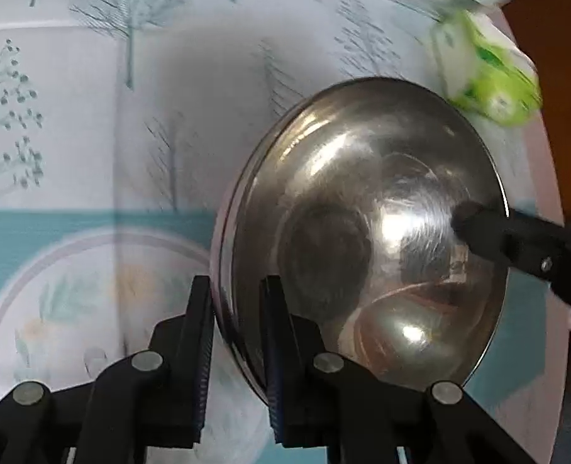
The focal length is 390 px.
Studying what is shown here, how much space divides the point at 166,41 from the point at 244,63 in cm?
6.3

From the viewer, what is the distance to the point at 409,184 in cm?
14.6

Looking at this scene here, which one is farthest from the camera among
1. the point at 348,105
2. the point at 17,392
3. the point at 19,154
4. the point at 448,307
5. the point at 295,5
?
the point at 295,5

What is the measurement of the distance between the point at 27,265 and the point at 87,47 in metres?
0.159

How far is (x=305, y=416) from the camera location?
0.235 feet

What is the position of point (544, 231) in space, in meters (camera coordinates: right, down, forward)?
(0.101, 0.003, 0.125)

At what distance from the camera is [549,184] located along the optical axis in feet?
1.556

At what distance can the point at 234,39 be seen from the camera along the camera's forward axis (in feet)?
0.921

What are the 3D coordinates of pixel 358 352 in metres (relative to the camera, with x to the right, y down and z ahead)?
(0.029, 0.046, 0.142)

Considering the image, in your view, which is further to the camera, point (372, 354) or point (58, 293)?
point (58, 293)

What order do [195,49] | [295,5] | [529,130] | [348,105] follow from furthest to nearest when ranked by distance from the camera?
[529,130] > [295,5] > [195,49] > [348,105]

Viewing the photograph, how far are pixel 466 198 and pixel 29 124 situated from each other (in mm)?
257

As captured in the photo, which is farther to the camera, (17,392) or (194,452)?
(194,452)

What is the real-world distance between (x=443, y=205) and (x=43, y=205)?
22.4cm

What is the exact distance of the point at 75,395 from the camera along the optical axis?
67mm

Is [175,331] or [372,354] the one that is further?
[372,354]

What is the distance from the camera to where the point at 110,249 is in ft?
0.736

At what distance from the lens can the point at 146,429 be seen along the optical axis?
66 mm

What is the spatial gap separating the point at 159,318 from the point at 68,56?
0.194m

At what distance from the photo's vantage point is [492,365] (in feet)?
1.209

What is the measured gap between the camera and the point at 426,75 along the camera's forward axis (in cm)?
37.4

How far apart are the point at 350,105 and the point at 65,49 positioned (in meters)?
0.219

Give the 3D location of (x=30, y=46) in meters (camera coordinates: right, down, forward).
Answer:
(-0.180, -0.131, 0.209)
